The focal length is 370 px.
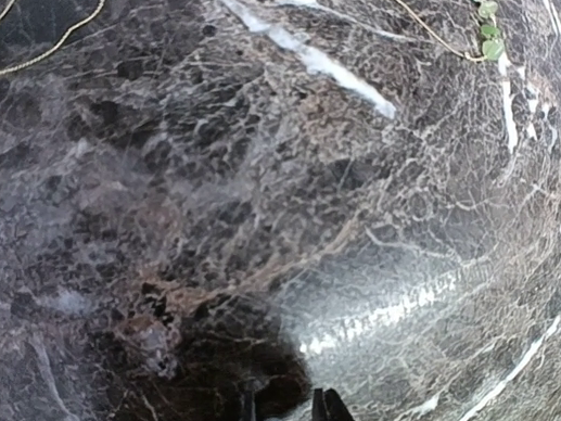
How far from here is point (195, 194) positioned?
0.285ft

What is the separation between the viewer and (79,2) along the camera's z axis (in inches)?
2.89

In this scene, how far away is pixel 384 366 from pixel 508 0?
0.472 feet

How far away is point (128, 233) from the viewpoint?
8.3 centimetres

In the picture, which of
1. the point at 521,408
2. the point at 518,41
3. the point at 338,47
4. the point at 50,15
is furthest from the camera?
the point at 521,408

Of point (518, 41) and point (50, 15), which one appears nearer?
point (50, 15)

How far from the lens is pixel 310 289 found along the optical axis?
0.10 m

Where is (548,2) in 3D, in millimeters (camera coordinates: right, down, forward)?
(122, -94, 121)

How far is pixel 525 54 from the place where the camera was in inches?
4.57

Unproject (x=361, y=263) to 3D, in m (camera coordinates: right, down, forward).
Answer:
(0.023, 0.015, 0.101)

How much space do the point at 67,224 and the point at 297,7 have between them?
8.0 centimetres

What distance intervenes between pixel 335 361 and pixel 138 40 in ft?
0.33

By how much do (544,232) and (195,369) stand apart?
0.453 ft

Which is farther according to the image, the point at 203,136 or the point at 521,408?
the point at 521,408

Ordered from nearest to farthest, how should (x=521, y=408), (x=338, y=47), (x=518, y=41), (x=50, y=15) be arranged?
(x=50, y=15)
(x=338, y=47)
(x=518, y=41)
(x=521, y=408)

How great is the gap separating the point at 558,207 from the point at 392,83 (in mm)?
97

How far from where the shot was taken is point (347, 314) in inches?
3.98

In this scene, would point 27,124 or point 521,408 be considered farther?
point 521,408

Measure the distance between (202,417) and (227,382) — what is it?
1.4 cm

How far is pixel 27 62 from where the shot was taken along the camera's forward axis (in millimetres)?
71

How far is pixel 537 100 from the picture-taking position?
0.12m

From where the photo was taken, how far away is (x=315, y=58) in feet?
0.30

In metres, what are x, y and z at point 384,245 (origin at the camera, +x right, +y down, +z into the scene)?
(0.030, 0.010, 0.103)
